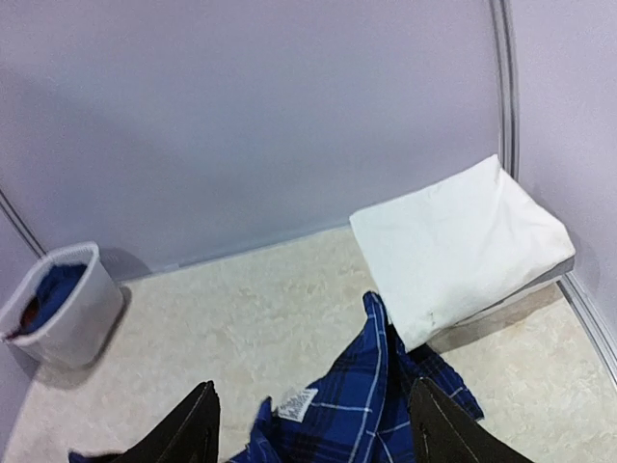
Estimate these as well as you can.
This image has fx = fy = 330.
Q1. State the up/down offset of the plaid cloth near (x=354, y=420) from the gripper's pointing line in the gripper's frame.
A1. Down 21.7cm.

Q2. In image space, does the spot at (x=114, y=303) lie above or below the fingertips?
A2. Above.

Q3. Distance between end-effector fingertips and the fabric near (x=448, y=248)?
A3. 37.1cm.

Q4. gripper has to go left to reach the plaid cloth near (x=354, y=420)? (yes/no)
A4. No.

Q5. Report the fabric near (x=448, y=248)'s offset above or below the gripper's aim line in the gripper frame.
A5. Down 10.8cm.

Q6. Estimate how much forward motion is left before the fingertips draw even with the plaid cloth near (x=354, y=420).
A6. 12.8cm.

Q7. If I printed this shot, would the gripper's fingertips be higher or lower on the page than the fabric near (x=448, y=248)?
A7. Lower.

